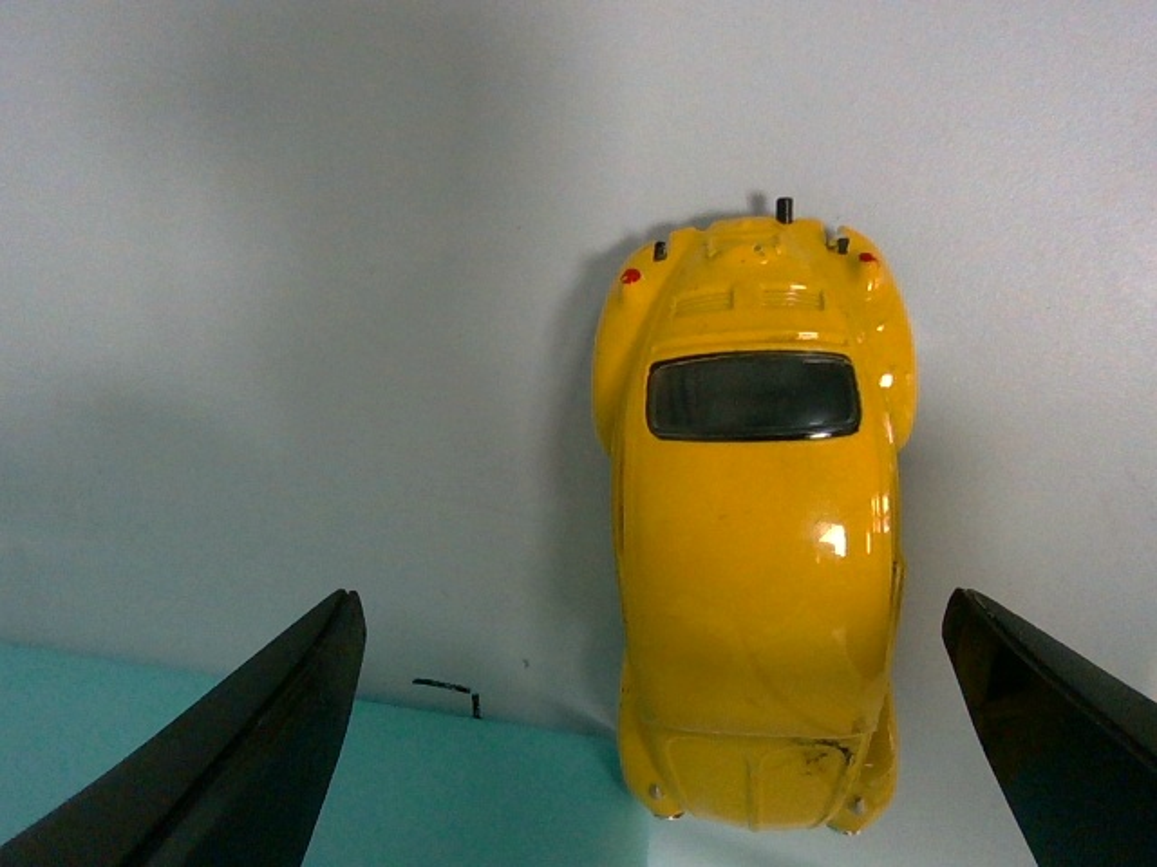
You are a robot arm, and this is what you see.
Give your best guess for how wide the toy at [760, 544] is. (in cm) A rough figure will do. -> 3 centimeters
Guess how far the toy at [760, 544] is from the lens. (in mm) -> 82 millimeters
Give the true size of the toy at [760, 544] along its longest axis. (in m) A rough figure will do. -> 0.08 meters
